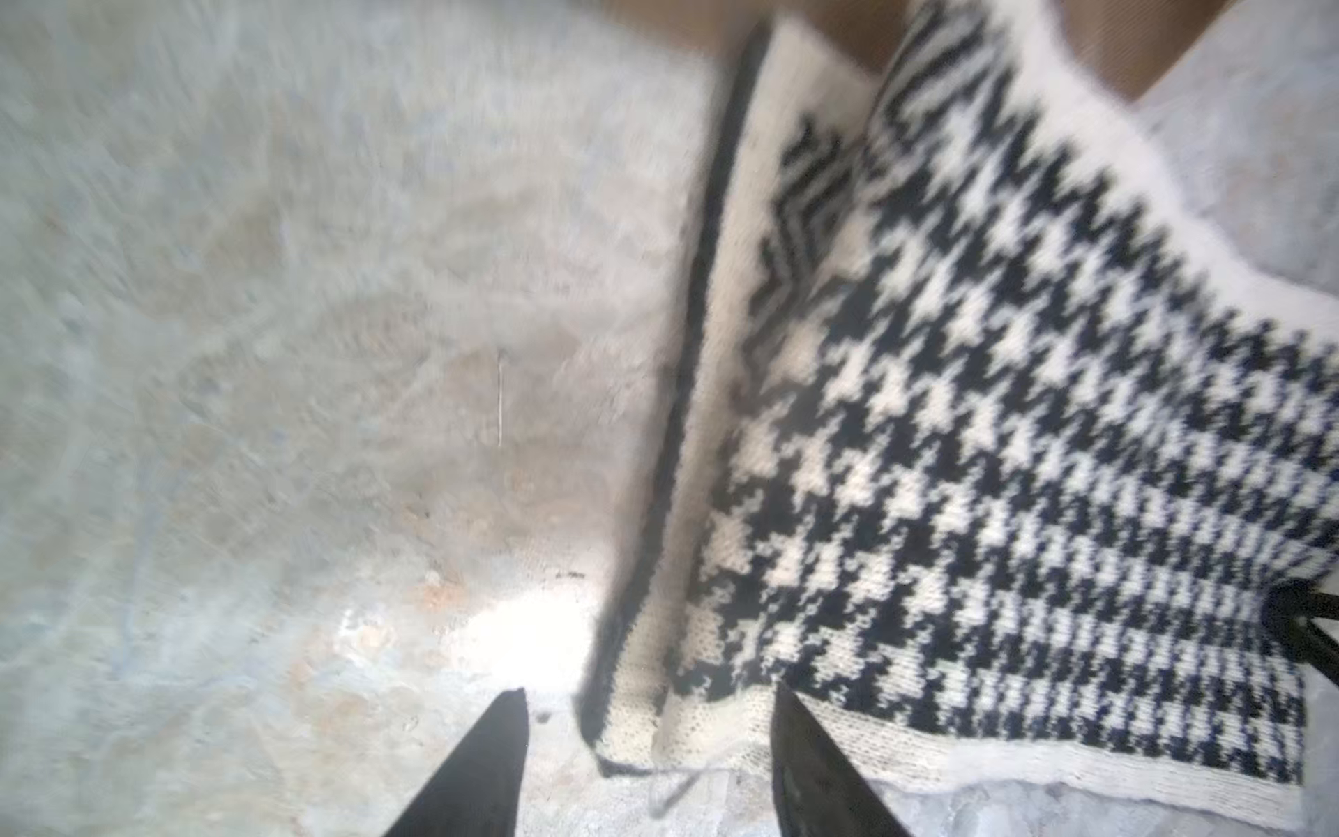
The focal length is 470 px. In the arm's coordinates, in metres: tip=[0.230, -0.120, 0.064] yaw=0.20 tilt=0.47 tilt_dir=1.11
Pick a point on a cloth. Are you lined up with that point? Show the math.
Cloth: pixel (997, 475)
Where the gripper would land: (609, 585)
Error right in the image ≈ 0.136 m
Error up in the image ≈ 0.027 m
Image right, in the arm's axes = (cos(yaw), sin(yaw)) = (cos(0.20), sin(0.20)) = (0.980, 0.199)
Image up, in the arm's axes = (-sin(yaw), cos(yaw)) = (-0.199, 0.980)
Move = error right * image right + error up * image up = 0.136 * (0.980, 0.199) + 0.027 * (-0.199, 0.980) = (0.128, 0.054) m
Target = tip + move = (0.230, -0.120) + (0.128, 0.054) = (0.358, -0.066) m
Distance to move = sqrt(0.128^2 + 0.054^2) = 0.139 m
Lined up (within 0.02 m)? 0.139 >= 0.02, so no
